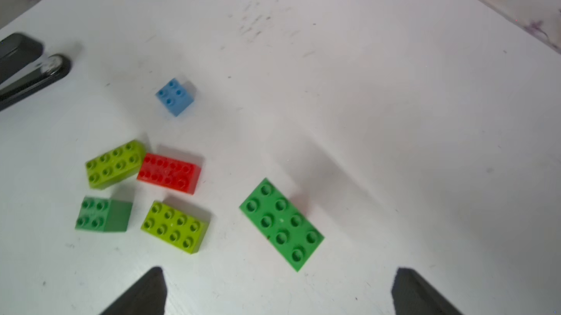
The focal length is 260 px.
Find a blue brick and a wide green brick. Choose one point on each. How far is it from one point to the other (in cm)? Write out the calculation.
Blue brick: at (174, 95), depth ≈ 33.0 cm
Wide green brick: at (117, 164), depth ≈ 30.5 cm
Difference across the image ≈ 9.8 cm
Depth difference = 33.0 - 30.5 = 2.5 cm
Straight-line distance = sqrt(difference across the image^2 + depth difference^2) = sqrt(9.8^2 + 2.5^2) = 10.1 cm
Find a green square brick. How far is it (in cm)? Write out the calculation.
Location: (289, 231)
Edges: (252, 193), (310, 254)
Size in the image = sqrt((310 - 252)^2 + (254 - 193)^2) = 84 px
True size ≈ 6.3 cm
Distance from the camera = focal length * true size / size in the image = 260 * 6.3 / 84 = 19.5 cm
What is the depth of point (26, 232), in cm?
30.8
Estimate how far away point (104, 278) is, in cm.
28.8
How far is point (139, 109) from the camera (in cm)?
34.9
